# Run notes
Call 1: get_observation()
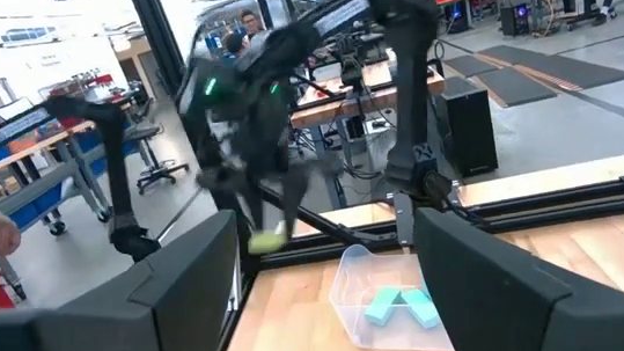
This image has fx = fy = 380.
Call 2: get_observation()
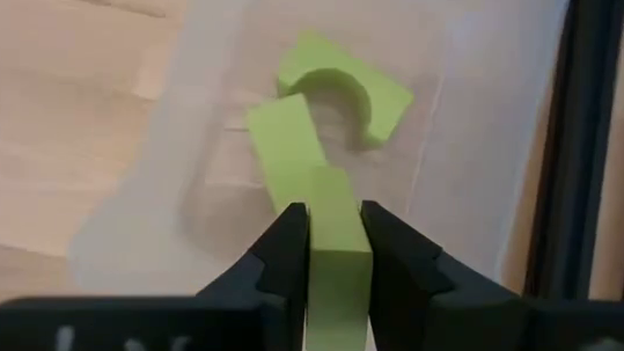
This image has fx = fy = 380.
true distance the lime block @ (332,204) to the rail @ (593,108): 7 inches
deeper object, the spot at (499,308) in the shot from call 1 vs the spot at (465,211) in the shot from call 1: the spot at (465,211) in the shot from call 1
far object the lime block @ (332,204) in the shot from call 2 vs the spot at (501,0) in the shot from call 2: the spot at (501,0) in the shot from call 2
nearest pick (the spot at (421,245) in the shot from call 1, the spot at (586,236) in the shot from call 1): the spot at (421,245) in the shot from call 1
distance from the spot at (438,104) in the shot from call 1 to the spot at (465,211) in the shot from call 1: 77 inches
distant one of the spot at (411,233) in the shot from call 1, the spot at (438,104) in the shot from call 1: the spot at (438,104) in the shot from call 1
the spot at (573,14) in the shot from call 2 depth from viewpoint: 8 inches
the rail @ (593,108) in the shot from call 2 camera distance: 8 inches
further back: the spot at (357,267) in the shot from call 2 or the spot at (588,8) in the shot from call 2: the spot at (588,8) in the shot from call 2
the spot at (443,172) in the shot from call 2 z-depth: 8 inches
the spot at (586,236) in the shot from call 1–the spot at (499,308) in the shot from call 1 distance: 26 inches
